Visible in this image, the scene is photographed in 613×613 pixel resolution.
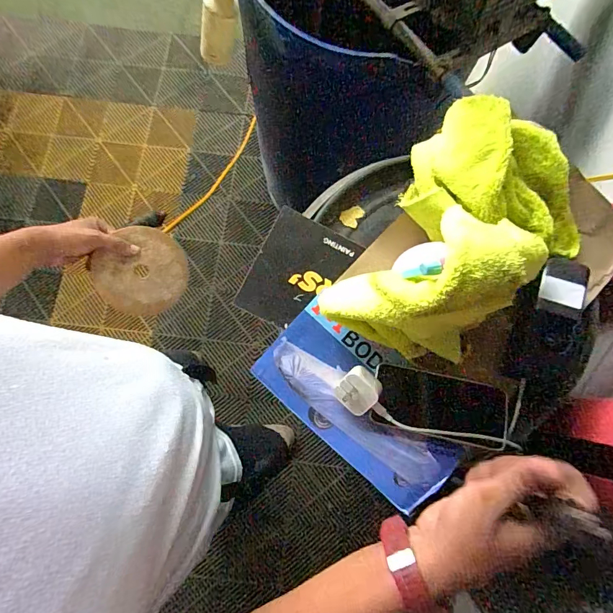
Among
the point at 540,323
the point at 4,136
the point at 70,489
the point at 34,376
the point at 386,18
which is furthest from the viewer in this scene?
the point at 4,136

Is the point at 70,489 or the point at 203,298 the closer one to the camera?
the point at 70,489

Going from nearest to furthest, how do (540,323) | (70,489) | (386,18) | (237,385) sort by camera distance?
(70,489) < (540,323) < (386,18) < (237,385)

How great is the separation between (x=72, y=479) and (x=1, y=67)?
2150 mm

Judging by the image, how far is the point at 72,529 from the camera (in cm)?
22.4

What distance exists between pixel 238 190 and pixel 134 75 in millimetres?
729

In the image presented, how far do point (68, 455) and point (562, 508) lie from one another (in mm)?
331

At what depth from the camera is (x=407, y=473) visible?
473mm

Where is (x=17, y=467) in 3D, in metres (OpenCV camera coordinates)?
(-0.163, 0.091, 0.222)

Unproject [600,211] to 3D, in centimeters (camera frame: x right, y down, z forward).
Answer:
(39.8, -12.8, 53.3)

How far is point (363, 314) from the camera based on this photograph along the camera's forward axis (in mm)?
410

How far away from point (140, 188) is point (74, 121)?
392 millimetres

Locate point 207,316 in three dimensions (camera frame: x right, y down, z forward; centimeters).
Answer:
(-38.4, 3.7, 152.7)

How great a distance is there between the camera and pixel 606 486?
473mm

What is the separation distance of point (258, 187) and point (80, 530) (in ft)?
5.055

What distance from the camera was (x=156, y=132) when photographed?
167.8 centimetres

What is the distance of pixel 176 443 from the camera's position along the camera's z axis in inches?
14.97

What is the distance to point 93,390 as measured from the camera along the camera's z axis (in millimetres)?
329

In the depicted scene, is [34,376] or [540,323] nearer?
[34,376]

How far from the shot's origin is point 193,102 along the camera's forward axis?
1.703 m

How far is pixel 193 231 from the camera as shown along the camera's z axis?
1587 millimetres

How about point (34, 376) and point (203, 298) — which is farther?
point (203, 298)

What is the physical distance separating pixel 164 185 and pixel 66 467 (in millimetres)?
1618
